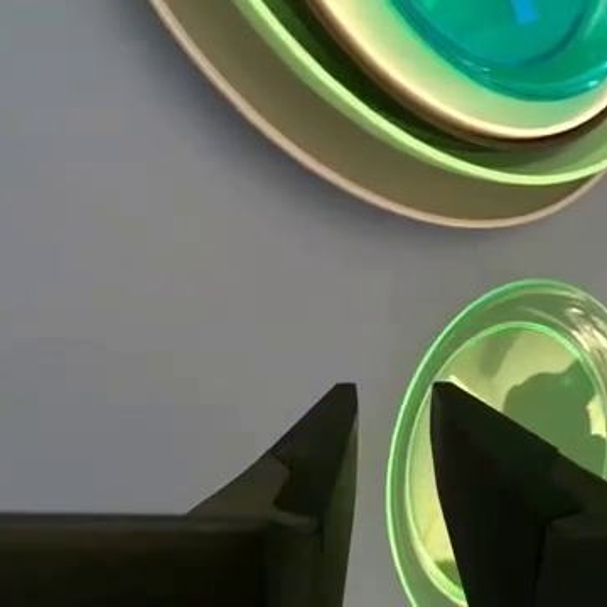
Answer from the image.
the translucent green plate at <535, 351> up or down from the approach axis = down
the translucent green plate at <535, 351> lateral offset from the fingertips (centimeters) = right by 7
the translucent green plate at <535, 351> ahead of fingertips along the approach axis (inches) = 5
